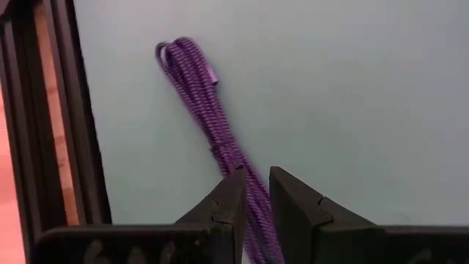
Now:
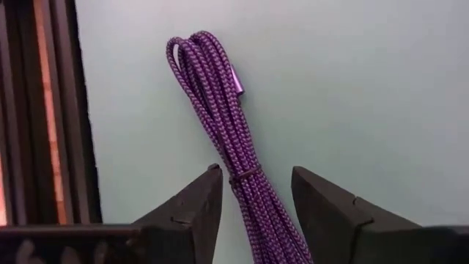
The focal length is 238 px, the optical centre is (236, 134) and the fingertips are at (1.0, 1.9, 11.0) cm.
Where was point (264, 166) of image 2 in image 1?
[236, 137]
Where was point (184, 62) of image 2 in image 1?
[170, 61]
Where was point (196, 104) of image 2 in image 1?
[181, 92]
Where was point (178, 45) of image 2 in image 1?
[165, 48]
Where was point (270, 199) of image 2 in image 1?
[242, 161]
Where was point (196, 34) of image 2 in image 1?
[180, 38]
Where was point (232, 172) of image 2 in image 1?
[212, 143]
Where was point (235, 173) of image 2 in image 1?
[214, 142]
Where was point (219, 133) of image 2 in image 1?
[200, 114]
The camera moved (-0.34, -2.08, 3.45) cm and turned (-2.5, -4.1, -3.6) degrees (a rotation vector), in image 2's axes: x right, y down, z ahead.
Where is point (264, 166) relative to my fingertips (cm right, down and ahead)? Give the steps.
Same point in image 1: (236, 137)
Lens distortion: small
Without the rotation = (236, 137) rotated by (2.5, 4.1, 3.6) degrees = (253, 127)
Shift in y = 127 - 166 = -39 px
Pixels from centre = 127 - 134 = -7 px
Depth = (focal length * move down - pixels from centre * move ahead) / shift = (238 * (-2.08) - (-7) * 3.45) / (-39) = (-495.04 - (-24.15)) / (-39) = -470.89 / (-39) = 12.1 cm
Right of the camera = (x - centre x) * depth / focal length = (264 - 236) * 12.1 / 238 = 1.4 cm
Down from the camera = (y - centre y) * depth / focal length = (166 - 134) * 12.1 / 238 = 1.6 cm
From the fingertips = (right, down, depth) - fingertips = (1.4, 1.6, 12.1) - (1.0, 1.9, 11.0) = (0.4, -0.3, 1.1) cm
If I closed now, would that point be between the fingertips? maybe
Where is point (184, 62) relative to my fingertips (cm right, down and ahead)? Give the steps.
Same point in image 1: (170, 61)
Lens distortion: small
Without the rotation = (170, 61) rotated by (2.5, 4.1, 3.6) degrees = (192, 47)
Shift in y = 47 - 62 = -15 px
Pixels from centre = 47 - 134 = -87 px
Depth = (focal length * move down - pixels from centre * move ahead) / shift = (238 * (-2.08) - (-87) * 3.45) / (-15) = (-495.04 - (-300.15)) / (-15) = -194.89 / (-15) = 13.0 cm
Right of the camera = (x - centre x) * depth / focal length = (184 - 236) * 13.0 / 238 = -2.8 cm
Down from the camera = (y - centre y) * depth / focal length = (62 - 134) * 13.0 / 238 = -3.9 cm
From the fingertips = (right, down, depth) - fingertips = (-2.8, -3.9, 13.0) - (1.0, 1.9, 11.0) = (-3.8, -5.8, 2.0) cm
If I closed now, would that point be between the fingertips? no
